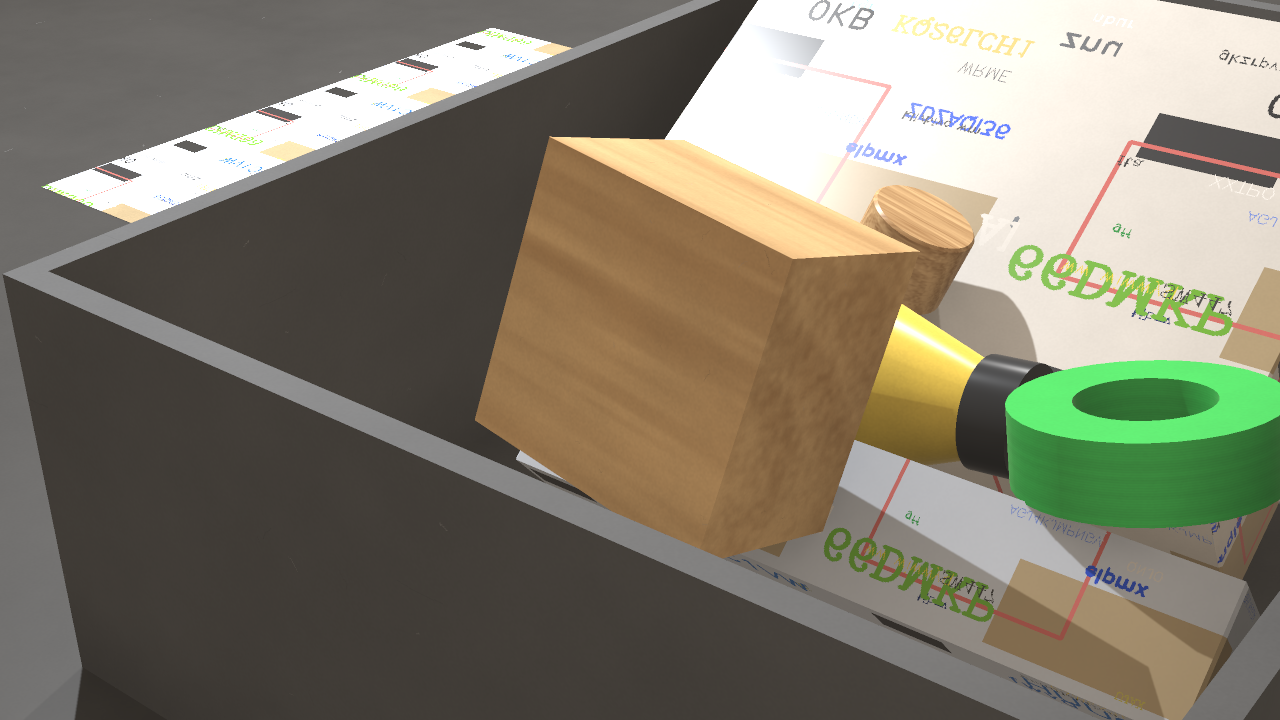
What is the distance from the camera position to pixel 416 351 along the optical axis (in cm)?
53.9

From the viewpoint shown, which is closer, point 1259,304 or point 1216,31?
point 1259,304

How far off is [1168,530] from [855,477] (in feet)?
0.367

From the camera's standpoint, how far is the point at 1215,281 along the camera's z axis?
0.474 m

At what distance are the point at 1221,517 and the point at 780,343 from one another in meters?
0.101

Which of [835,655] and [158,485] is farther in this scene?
[158,485]

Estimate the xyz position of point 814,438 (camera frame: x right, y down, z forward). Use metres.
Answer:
(0.039, 0.017, 0.383)

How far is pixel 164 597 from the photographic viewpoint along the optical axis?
0.432m

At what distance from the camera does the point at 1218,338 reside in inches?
18.29

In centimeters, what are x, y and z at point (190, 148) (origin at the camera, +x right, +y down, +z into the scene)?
(-21.4, -10.1, 82.2)

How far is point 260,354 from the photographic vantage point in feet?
1.594

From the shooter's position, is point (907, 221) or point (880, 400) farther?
point (907, 221)

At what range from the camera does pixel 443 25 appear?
989 millimetres

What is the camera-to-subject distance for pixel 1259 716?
0.281m

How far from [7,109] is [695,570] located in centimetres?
67.4

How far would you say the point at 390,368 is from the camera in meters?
0.532

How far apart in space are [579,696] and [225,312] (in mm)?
183

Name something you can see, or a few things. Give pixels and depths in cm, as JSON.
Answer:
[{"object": "block", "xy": [691, 340], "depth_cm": 36.4}]
